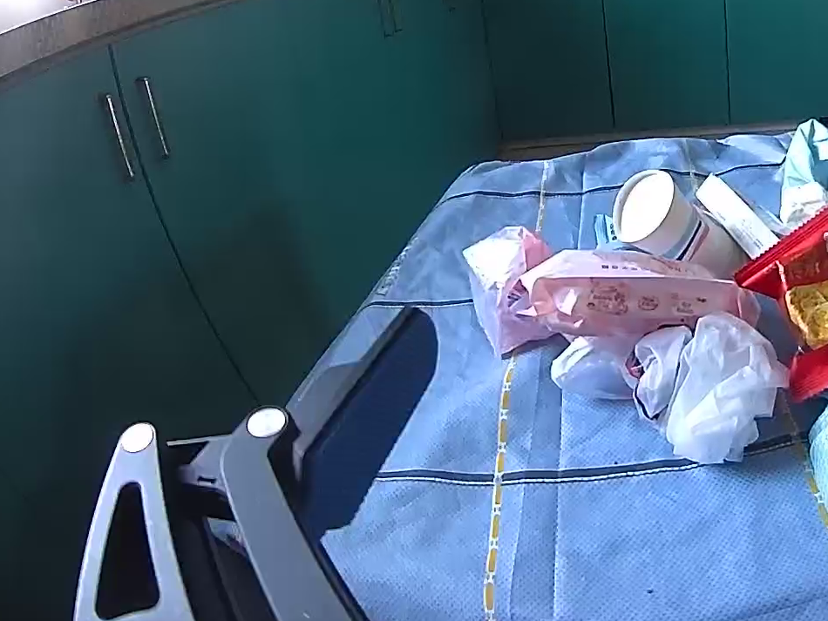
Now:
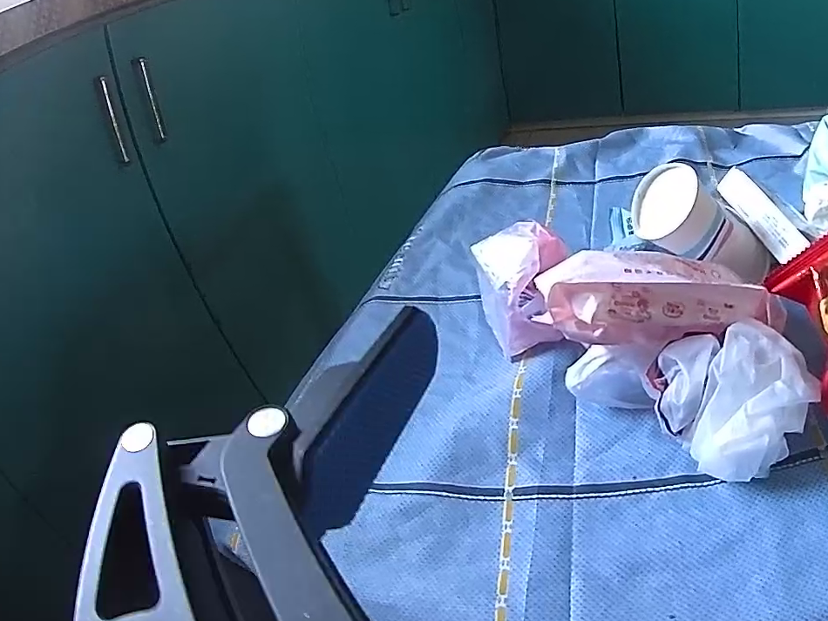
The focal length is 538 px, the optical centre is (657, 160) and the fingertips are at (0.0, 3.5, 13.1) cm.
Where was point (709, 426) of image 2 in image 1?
[681, 409]
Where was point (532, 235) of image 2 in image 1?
[519, 238]
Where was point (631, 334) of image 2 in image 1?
[609, 326]
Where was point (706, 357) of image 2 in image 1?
[678, 346]
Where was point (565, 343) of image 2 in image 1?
[551, 339]
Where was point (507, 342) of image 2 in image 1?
[497, 341]
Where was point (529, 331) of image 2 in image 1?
[518, 329]
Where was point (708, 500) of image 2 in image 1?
[684, 483]
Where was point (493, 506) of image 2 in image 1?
[483, 491]
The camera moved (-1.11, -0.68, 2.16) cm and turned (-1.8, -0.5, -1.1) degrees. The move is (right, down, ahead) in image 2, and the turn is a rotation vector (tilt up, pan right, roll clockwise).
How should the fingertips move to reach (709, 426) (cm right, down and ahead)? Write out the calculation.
Same point in image 1: (681, 409)
Lens distortion: too large to triangulate
Estimated depth ≈ 20.9 cm
Right of the camera ≈ 2.3 cm
Down from the camera ≈ 11.4 cm
Offset = (right, down, depth) - fingertips = (2.3, 11.4, 20.9) - (0.0, 3.5, 13.1) = (2.3, 7.9, 7.8) cm
If I closed now, would that point be between the fingertips? no
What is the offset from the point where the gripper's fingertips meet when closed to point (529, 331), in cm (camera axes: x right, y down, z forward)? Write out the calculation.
Same point in image 1: (518, 329)
Lens distortion: small
With the camera's turn undone = (518, 329) rotated by (1.8, 0.5, 1.1) degrees = (521, 308)
Shift in y = 308 - 331 = -23 px
Pixels from centre = 308 - 160 = 148 px
Depth = (focal length * move down - pixels from centre * move ahead) / shift = (538 * (-0.68) - 148 * 2.16) / (-23) = (-365.84 - 319.68) / (-23) = -685.52 / (-23) = 29.8 cm
Right of the camera ≈ -7.5 cm
Down from the camera ≈ 10.0 cm
Offset = (right, down, depth) - fingertips = (-7.5, 10.0, 29.8) - (0.0, 3.5, 13.1) = (-7.5, 6.5, 16.7) cm
If I closed now, would that point be between the fingertips? no
